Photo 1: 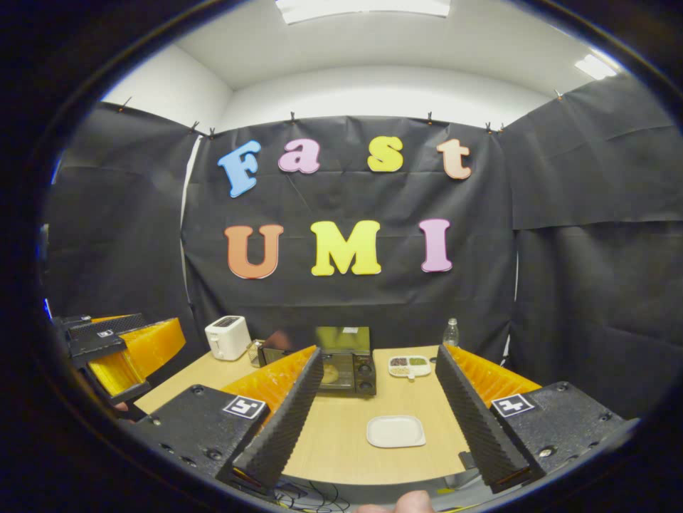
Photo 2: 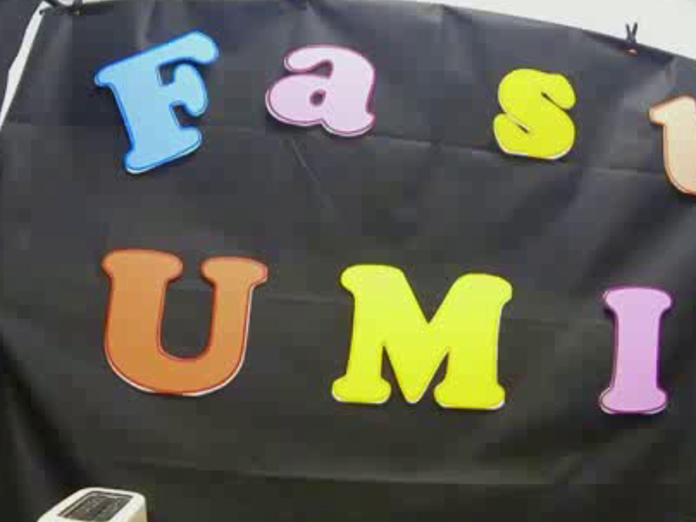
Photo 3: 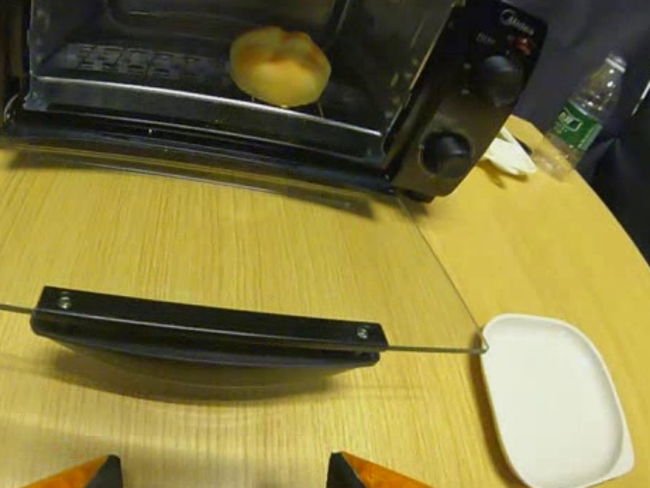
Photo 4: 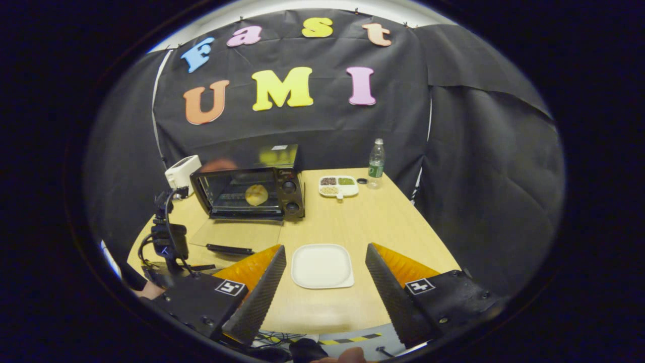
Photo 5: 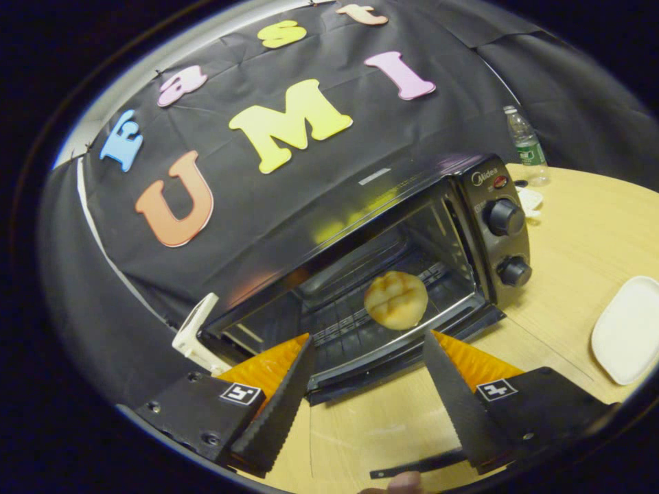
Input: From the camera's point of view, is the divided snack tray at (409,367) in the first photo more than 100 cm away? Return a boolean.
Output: False
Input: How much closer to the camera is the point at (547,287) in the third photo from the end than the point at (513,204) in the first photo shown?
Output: 67.0 cm.
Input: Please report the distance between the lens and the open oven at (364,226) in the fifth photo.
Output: 14.4 cm.
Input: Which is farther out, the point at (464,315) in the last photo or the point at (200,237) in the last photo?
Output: The point at (200,237) in the last photo.
